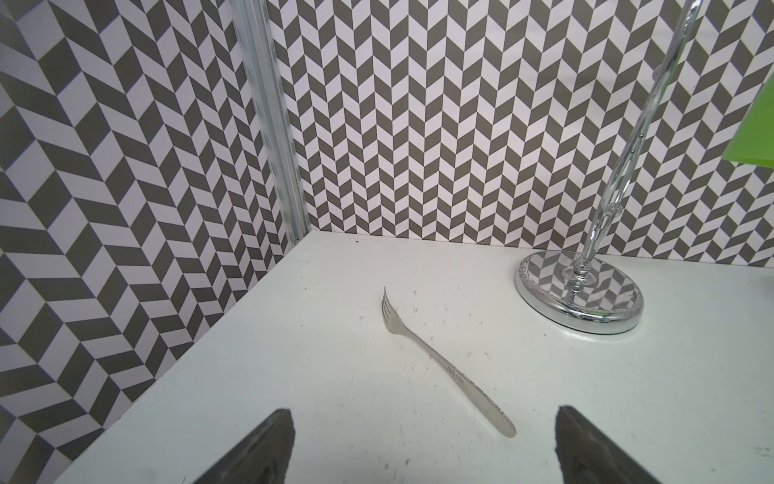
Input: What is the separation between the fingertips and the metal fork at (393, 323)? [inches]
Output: Looks like 8.1 in.
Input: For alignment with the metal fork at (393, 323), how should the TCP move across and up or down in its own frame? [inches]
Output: It's 0.6 in left and 4.3 in down.
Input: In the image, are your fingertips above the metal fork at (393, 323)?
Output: No.
